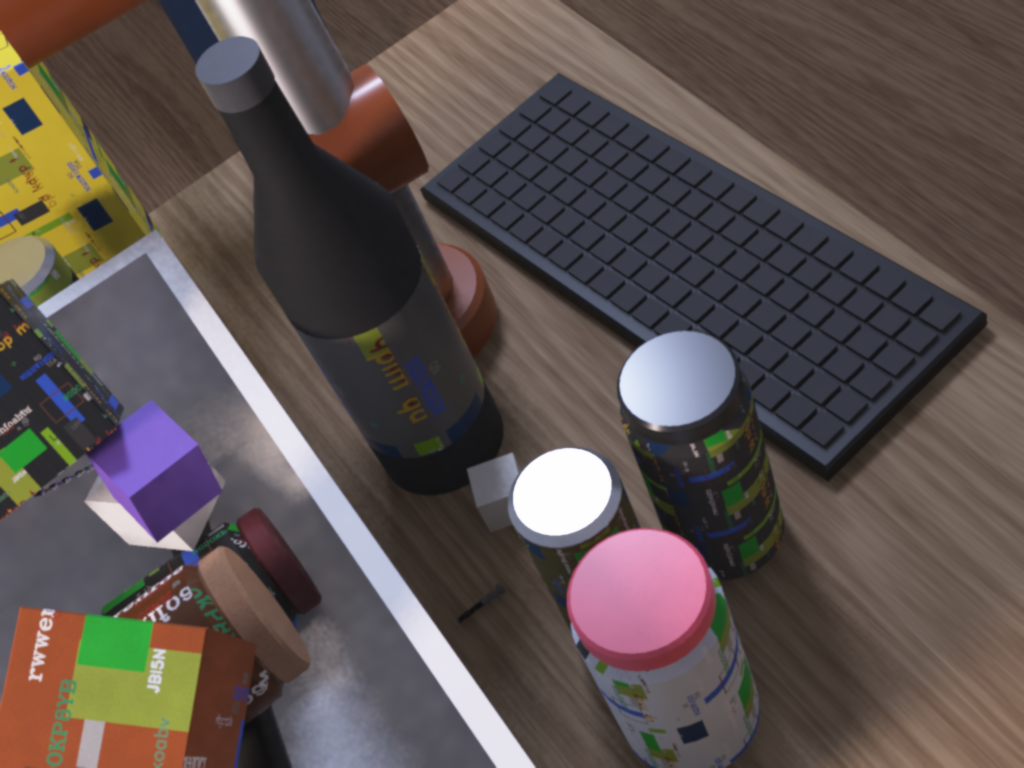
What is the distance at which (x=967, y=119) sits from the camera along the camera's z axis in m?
2.05

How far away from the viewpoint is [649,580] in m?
0.62

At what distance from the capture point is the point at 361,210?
695 mm

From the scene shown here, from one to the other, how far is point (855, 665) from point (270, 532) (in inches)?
12.09

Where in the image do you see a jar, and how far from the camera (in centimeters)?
(702, 449), 66.2 centimeters

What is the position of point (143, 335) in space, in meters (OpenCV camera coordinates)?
(-0.204, -0.027, 0.809)

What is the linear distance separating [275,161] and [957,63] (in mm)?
1677

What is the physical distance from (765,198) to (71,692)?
517mm

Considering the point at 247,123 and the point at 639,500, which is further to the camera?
the point at 639,500

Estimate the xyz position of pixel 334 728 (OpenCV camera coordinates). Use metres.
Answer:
(-0.093, 0.181, 0.770)

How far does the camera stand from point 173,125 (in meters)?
2.54

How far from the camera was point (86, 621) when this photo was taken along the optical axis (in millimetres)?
560

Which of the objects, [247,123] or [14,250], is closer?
[247,123]

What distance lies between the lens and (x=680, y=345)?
0.68m

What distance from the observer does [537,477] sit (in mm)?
666

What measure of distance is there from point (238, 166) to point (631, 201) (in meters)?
0.32

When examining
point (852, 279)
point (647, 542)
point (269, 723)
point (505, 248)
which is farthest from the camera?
point (505, 248)

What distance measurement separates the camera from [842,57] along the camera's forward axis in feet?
7.18
